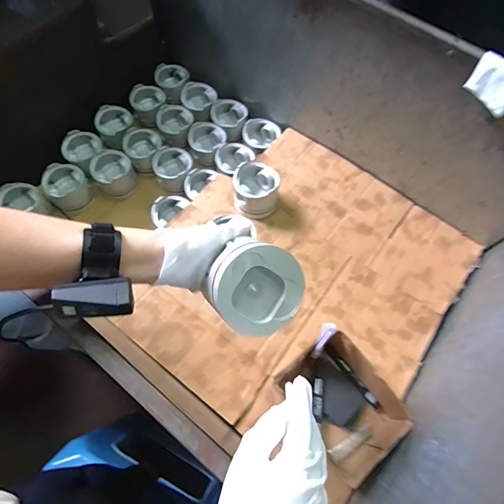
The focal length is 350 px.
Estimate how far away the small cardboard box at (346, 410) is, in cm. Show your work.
Opposite edges: (303, 353), (386, 457)
True size: about 24.7 cm
Apparent size = sqrt((386 - 303)^2 + (457 - 353)^2) = 133 px
Distance = focal length * true size / apparent size = 350 * 24.7 / 133 = 65.0 cm
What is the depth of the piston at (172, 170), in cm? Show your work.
Opposite edges: (172, 147), (172, 193)
True size: about 12.8 cm
Apparent size = 193 - 147 = 46 px
Distance = focal length * true size / apparent size = 350 * 12.8 / 46 = 97.4 cm
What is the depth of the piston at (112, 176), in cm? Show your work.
Opposite edges: (112, 149), (112, 198)
True size: about 13.4 cm
Apparent size = 198 - 149 = 49 px
Distance = focal length * true size / apparent size = 350 * 13.4 / 49 = 95.7 cm
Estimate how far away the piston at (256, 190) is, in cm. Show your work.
Opposite edges: (256, 162), (256, 219)
True size: about 14.0 cm
Apparent size = 219 - 162 = 57 px
Distance = focal length * true size / apparent size = 350 * 14.0 / 57 = 86.0 cm
